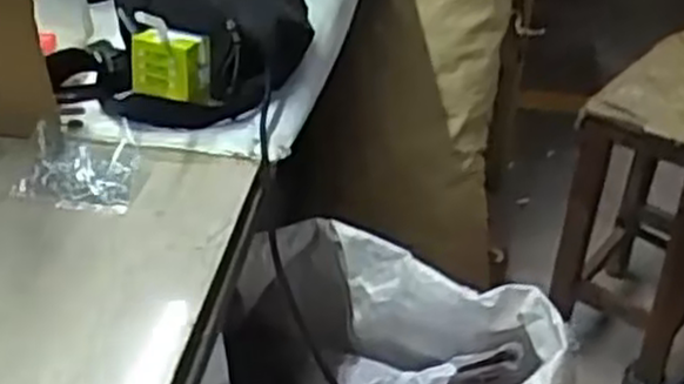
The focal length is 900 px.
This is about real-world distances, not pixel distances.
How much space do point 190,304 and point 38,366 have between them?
98 mm

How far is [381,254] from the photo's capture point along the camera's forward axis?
0.796 m

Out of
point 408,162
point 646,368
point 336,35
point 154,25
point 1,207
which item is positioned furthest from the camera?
point 408,162

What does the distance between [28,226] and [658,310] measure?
114.8 cm

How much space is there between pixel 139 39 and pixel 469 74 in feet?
3.515

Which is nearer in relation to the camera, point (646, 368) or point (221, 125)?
point (221, 125)

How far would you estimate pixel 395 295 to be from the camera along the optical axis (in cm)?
76.2

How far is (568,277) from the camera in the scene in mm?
1545

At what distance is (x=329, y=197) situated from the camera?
1.636 meters

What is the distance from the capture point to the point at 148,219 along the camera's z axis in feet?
2.129

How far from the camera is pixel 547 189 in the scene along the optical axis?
7.477ft

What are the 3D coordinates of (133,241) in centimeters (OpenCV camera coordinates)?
(-14.6, 3.5, 62.4)

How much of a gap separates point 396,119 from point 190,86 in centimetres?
102.3

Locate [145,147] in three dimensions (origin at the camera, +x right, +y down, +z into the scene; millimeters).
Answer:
(-159, -36, 722)

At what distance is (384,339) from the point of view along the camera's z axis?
2.618 feet

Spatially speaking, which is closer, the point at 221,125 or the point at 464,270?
the point at 221,125

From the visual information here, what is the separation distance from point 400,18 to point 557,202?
0.759 meters

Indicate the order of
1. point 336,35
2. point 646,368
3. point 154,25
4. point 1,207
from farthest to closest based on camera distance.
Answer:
point 646,368
point 336,35
point 154,25
point 1,207

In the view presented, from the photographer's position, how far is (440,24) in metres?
1.660

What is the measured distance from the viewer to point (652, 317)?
150.0 cm

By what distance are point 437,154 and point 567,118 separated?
2.981 feet

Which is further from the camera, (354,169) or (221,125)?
(354,169)

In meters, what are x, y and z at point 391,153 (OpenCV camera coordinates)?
(0.095, -0.074, 1.703)
